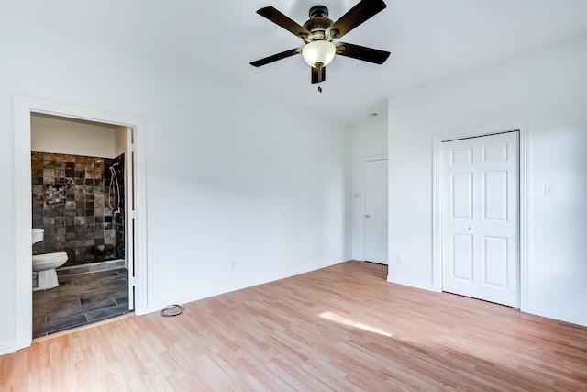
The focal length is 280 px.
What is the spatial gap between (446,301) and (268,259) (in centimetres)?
237

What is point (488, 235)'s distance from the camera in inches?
130

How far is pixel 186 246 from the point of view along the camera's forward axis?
328 centimetres

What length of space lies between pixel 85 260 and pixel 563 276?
22.2ft

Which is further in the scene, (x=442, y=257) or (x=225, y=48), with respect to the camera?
(x=442, y=257)

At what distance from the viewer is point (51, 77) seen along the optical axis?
2449 mm

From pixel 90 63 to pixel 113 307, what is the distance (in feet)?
8.48

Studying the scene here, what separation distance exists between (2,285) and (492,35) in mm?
4719

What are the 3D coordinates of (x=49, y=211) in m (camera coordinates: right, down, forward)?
(-4.11, 0.26, 4.70)

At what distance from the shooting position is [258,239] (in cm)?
402

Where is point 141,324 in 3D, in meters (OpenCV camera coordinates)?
(-1.48, 1.26, 2.72)

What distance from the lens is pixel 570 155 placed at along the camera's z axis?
2732mm

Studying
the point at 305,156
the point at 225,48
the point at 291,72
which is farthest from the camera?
the point at 305,156

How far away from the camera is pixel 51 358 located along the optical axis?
2148mm

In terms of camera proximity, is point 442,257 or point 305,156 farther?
point 305,156

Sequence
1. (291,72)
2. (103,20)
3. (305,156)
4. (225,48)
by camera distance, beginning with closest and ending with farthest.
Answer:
1. (103,20)
2. (225,48)
3. (291,72)
4. (305,156)

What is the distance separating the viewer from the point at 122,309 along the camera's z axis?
3102 mm

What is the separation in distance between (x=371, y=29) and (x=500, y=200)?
240cm

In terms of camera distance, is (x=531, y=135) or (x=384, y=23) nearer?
(x=384, y=23)

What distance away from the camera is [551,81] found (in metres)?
2.85

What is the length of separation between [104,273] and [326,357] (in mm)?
4214

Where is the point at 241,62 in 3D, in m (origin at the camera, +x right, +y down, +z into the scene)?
(-0.57, -1.47, 3.08)

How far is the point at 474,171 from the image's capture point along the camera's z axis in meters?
3.39
